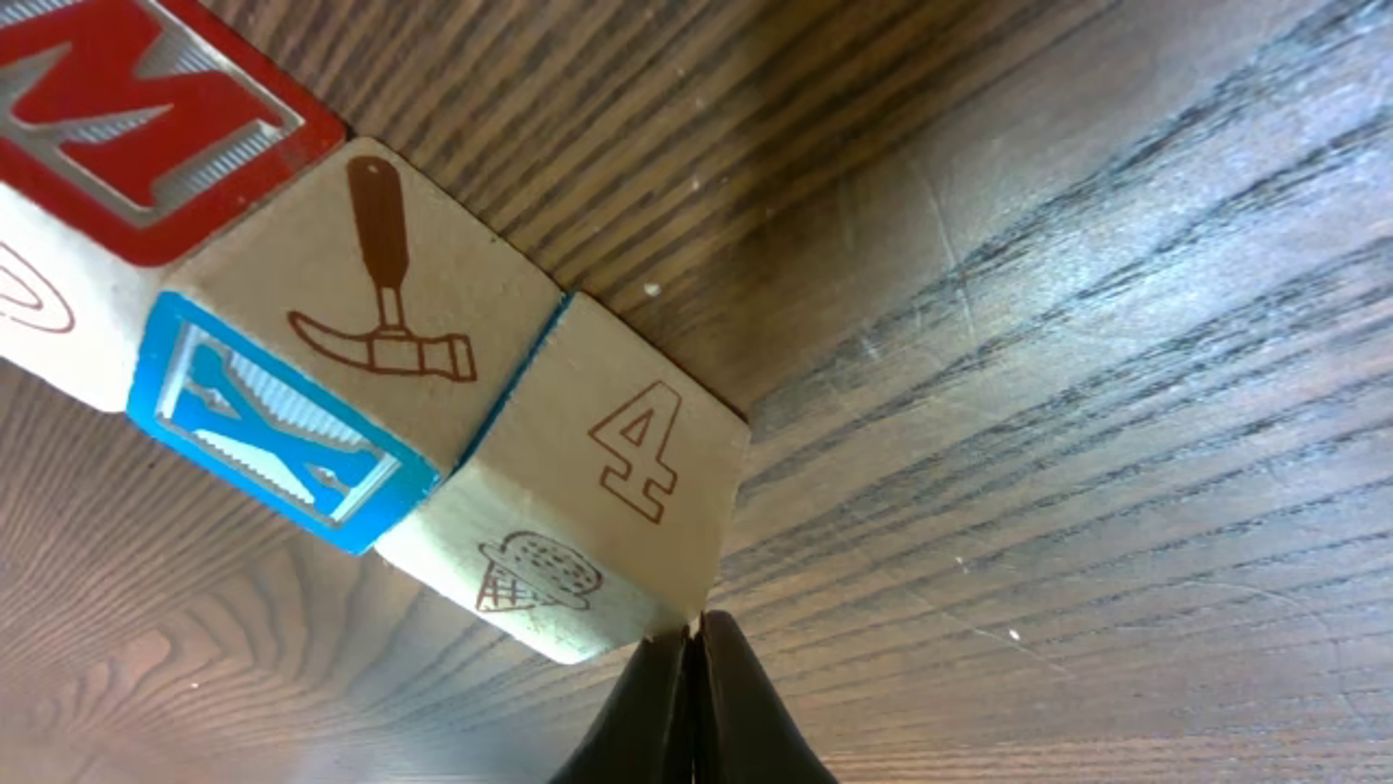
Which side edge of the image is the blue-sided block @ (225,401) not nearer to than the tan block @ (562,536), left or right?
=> right
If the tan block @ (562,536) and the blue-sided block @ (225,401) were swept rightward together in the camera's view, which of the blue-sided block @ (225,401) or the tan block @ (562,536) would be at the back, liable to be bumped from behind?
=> the blue-sided block
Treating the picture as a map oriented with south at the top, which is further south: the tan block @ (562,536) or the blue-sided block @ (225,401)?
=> the blue-sided block
